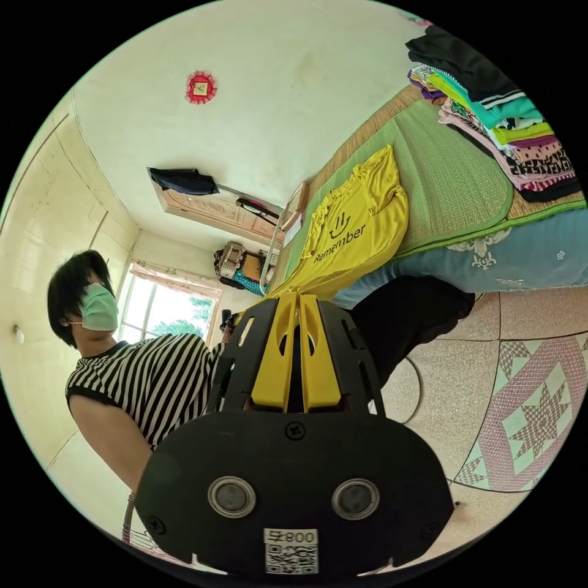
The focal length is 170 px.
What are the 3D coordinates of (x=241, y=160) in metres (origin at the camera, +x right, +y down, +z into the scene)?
(-0.506, -1.263, 1.230)

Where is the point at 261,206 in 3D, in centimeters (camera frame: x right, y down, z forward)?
(-41.2, -108.3, 183.7)

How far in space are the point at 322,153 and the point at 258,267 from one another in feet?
8.14

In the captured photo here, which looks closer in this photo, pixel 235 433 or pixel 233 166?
pixel 235 433

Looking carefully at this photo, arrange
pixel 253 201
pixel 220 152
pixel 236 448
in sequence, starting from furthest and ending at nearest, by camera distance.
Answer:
pixel 253 201 → pixel 220 152 → pixel 236 448

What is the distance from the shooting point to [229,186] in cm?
160.7

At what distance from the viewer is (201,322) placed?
3.61 meters

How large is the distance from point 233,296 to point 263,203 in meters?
2.48

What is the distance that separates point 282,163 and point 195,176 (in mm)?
1000

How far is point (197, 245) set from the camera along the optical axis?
3.60 m

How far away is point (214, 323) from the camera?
3633mm

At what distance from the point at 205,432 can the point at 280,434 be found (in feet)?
0.08

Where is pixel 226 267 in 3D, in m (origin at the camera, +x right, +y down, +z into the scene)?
(-1.266, -0.571, 2.961)

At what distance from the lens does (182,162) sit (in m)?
1.22

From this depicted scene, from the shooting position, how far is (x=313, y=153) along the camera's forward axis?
1.06 metres

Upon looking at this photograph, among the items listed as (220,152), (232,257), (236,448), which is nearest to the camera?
(236,448)

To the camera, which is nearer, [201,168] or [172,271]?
[201,168]

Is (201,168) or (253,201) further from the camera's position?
(253,201)

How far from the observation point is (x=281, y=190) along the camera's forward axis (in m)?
1.56

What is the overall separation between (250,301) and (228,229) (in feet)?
5.70

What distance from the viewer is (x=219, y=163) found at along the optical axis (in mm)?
1278

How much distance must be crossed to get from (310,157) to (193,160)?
47.25 inches

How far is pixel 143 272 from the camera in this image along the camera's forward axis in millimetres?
3035
